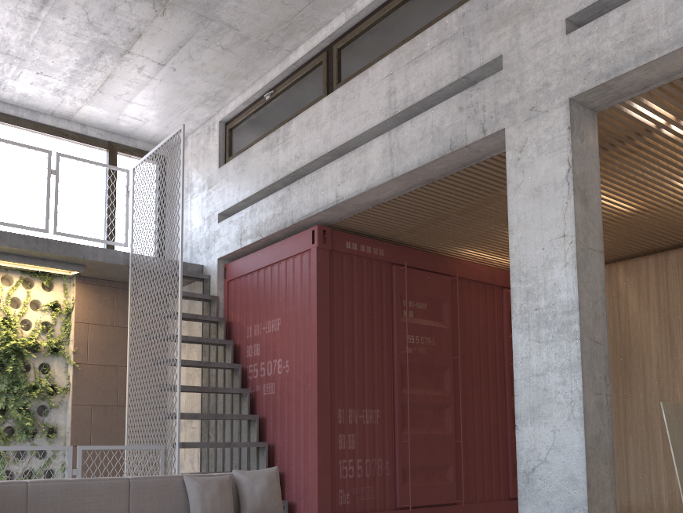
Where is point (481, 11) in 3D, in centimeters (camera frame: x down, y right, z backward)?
(-182, 106, -558)

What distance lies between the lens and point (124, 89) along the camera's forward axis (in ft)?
27.6

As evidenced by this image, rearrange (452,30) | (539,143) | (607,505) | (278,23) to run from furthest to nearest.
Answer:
(278,23)
(452,30)
(539,143)
(607,505)

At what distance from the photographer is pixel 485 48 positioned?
548 centimetres

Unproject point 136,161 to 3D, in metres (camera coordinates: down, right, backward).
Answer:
(-1.26, -2.77, -9.60)

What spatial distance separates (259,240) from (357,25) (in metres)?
2.37

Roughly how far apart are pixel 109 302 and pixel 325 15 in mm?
4264

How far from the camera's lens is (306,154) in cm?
720

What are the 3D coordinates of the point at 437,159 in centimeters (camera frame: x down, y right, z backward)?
(-76, 77, -570)

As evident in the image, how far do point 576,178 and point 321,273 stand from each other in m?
2.96

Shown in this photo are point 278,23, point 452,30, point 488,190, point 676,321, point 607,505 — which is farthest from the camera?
point 676,321

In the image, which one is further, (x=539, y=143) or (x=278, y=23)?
(x=278, y=23)

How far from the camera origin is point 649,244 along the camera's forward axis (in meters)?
8.04

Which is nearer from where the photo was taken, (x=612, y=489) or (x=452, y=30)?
(x=612, y=489)

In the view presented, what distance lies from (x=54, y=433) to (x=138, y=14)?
4787 mm

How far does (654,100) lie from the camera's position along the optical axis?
15.9 ft

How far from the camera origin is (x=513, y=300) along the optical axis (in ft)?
15.8

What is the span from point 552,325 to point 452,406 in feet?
11.2

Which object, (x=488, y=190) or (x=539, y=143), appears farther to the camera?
(x=488, y=190)

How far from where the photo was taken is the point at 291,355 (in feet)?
23.2

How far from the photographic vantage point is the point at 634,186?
6.31 meters

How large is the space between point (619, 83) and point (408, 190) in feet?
6.99

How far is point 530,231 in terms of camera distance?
4.82m
